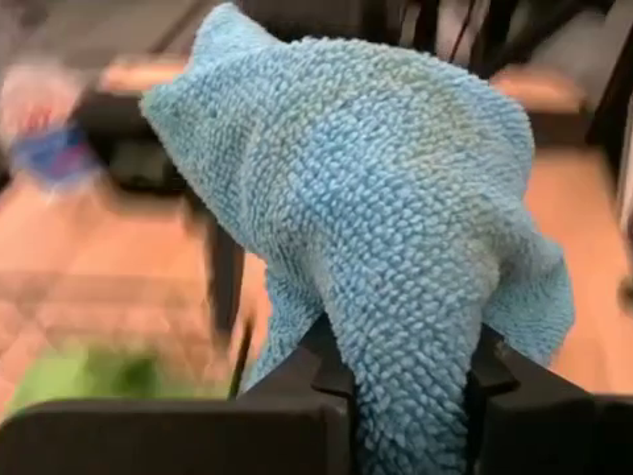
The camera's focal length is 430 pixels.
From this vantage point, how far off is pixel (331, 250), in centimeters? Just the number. 8.2
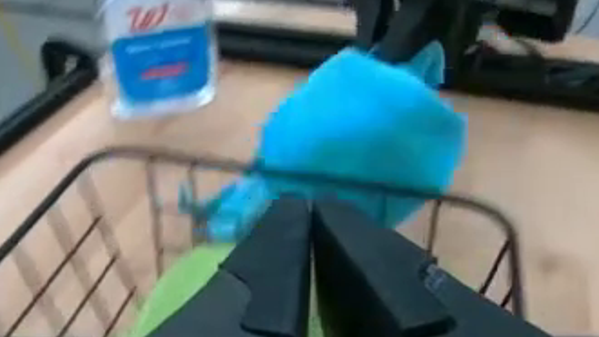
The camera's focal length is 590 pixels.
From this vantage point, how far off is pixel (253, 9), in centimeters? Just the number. 77.4
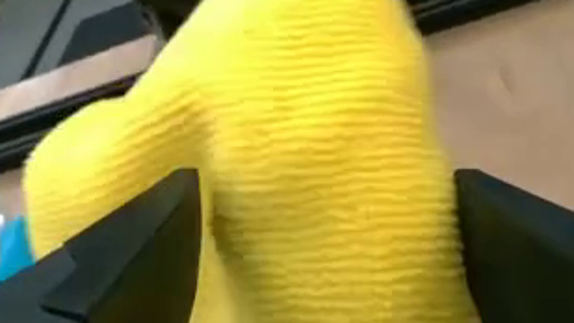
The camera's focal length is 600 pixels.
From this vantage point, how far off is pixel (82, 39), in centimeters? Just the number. 287.4
